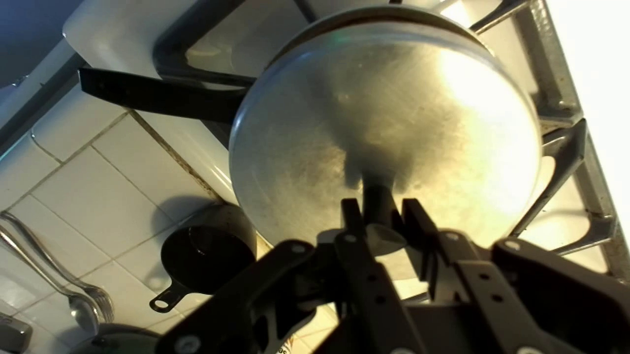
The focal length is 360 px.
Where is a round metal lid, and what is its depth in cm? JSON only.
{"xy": [388, 103], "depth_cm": 15.3}
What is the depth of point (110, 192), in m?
0.369
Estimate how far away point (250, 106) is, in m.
0.162
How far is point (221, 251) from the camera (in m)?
0.388
